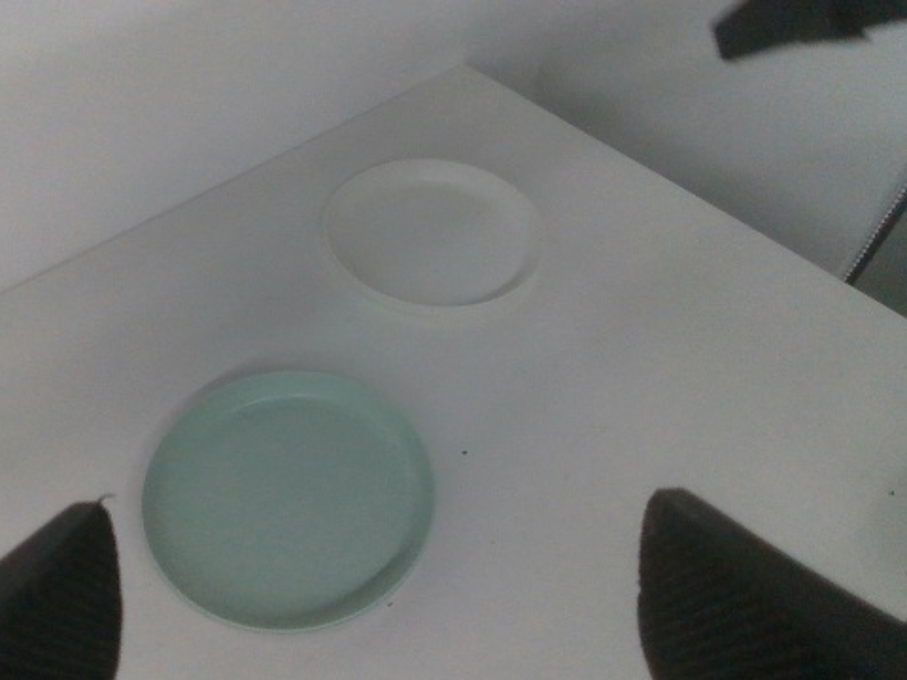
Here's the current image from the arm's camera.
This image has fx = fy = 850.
(1) how wide the mint bowl near (290, 495) is? Roughly is fine. Spell it out.
Solution: One hundred eighty-eight millimetres
(2) What is the depth value of the mint bowl near (290, 495)? Roughly is fine. Spell it out.
Solution: Five hundred sixty millimetres
(3) Across, is the white bowl near (431, 231) bigger than 90 millimetres?
Solution: Yes
(4) Estimate the distance from the camera to the white bowl near (431, 231). Roughly is fine. Spell it out.
Solution: Seven hundred thirty-five millimetres
(5) How far apart, point to point, are the white bowl near (431, 231) and the mint bowl near (290, 495)? Roughly is fine. Spell it out.
Solution: Two hundred eighty-four millimetres
